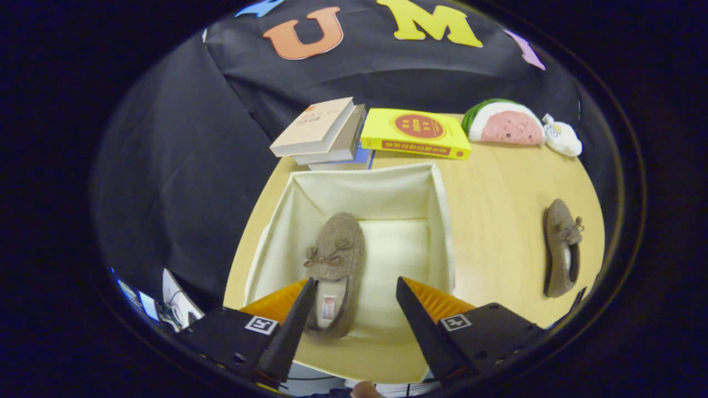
Input: How far is the surface at (449, 137) located from the surface at (223, 228)? Use centimeters. Just the number.
Output: 93.6
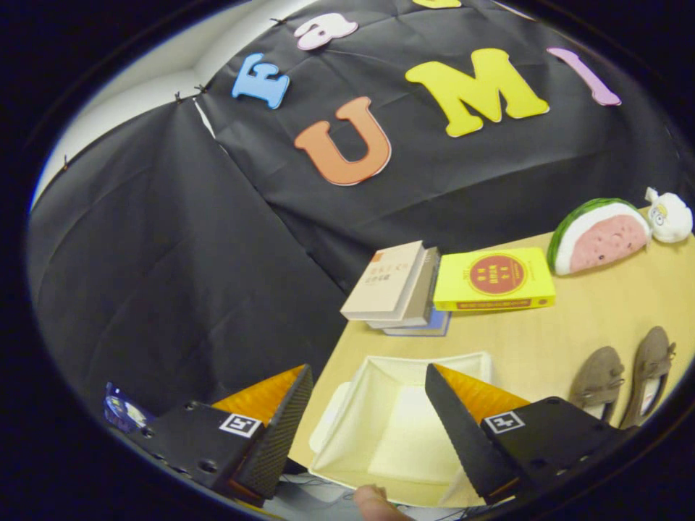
Input: How far is the surface at (496, 153) located from the surface at (257, 240)? Use centimeters. Just the number.
Output: 94.9
